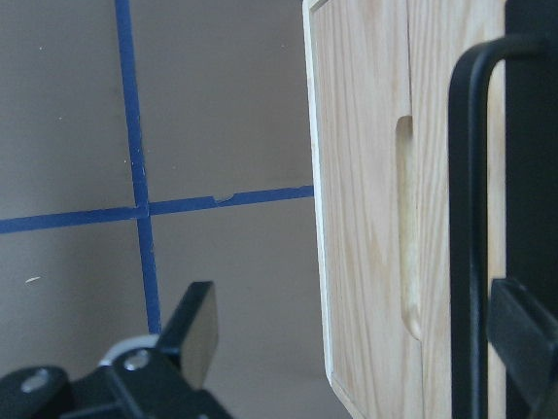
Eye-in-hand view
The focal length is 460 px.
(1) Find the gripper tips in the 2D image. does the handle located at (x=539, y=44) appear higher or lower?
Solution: higher
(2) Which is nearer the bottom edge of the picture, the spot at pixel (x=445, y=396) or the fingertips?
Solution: the spot at pixel (x=445, y=396)
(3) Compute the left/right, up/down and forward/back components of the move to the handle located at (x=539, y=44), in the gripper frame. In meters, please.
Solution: right by 0.06, up by 0.08, forward by 0.01
